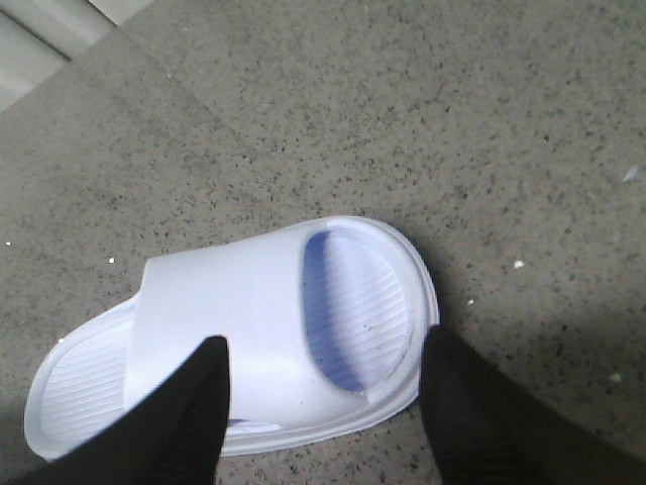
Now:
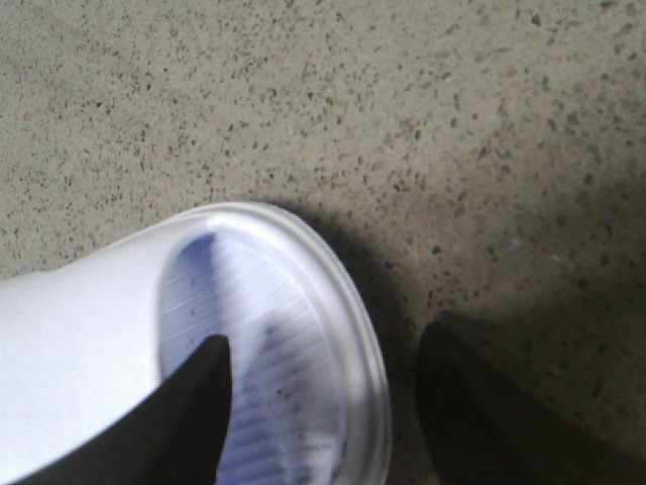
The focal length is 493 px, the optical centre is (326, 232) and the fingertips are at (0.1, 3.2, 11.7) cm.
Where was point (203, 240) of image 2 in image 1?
[322, 235]
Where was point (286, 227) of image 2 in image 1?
[380, 227]
